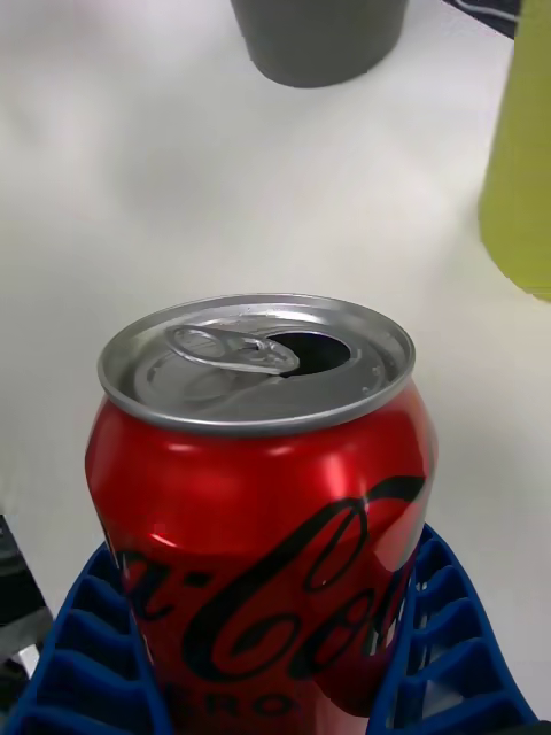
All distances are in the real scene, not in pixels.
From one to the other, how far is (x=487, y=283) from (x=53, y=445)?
0.372m

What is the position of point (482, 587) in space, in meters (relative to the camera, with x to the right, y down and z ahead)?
(0.135, 0.137, 0.284)

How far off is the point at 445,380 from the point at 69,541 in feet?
1.015

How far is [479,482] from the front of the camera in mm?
303

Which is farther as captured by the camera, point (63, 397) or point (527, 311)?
point (63, 397)

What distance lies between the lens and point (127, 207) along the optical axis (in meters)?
0.442

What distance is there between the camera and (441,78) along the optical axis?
41.0 centimetres

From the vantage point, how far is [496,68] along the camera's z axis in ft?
1.309

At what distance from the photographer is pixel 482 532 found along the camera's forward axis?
0.962 feet

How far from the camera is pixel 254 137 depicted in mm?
437

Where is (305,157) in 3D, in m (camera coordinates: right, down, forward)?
(0.033, -0.198, 0.416)

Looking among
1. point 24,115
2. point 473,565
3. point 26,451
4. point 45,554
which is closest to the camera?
point 473,565

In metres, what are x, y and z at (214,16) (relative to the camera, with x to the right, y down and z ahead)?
(-0.064, -0.400, 0.503)

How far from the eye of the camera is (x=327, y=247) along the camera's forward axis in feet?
1.256

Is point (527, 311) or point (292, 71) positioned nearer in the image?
point (527, 311)

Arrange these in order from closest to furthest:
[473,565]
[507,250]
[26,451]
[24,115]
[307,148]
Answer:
1. [473,565]
2. [507,250]
3. [26,451]
4. [307,148]
5. [24,115]

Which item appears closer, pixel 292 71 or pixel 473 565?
pixel 473 565

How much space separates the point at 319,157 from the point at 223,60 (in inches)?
7.10

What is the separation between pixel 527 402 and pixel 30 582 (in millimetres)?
389

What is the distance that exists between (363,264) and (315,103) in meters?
0.186

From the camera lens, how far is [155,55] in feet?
1.654

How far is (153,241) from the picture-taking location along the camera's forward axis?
422mm

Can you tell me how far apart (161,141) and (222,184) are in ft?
0.312
